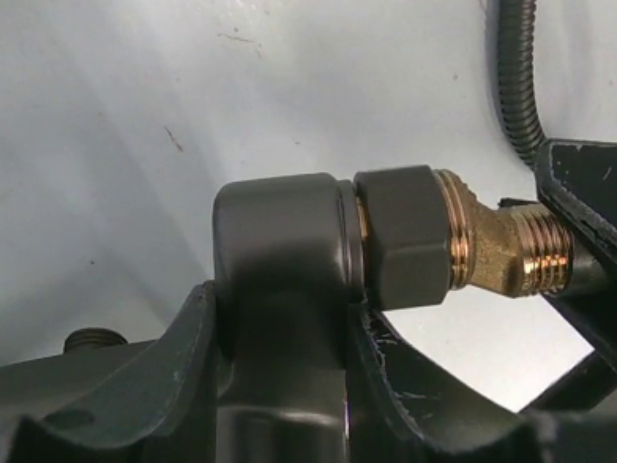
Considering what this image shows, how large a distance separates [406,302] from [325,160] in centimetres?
11.3

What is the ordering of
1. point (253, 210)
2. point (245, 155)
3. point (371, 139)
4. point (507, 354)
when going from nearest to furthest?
point (253, 210) < point (245, 155) < point (371, 139) < point (507, 354)

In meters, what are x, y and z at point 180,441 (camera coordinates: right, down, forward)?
(-0.015, 0.024, 0.071)

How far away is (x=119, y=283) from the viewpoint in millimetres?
211

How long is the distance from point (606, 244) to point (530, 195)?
0.570 feet

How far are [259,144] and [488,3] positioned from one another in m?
0.11

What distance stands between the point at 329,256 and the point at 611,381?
12.91 inches

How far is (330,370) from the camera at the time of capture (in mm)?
132

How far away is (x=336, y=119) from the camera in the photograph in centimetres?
22.8

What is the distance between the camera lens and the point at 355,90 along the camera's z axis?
227 mm

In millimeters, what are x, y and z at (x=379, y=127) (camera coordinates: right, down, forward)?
(27, -40, 238)

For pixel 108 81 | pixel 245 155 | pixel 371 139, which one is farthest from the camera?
pixel 371 139

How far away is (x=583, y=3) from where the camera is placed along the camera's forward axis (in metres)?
0.26

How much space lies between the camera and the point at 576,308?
0.461ft

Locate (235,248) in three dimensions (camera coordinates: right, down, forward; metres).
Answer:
(-0.014, 0.003, 0.121)

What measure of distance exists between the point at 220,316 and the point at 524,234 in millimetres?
65

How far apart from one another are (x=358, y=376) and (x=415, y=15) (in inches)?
6.79

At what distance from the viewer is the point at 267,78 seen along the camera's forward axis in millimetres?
209

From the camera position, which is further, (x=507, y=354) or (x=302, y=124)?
(x=507, y=354)

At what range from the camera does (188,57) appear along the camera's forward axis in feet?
0.64

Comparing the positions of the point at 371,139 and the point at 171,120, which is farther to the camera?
the point at 371,139

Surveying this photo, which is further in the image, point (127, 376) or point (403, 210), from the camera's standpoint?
point (403, 210)

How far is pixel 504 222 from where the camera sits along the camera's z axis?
0.427 feet
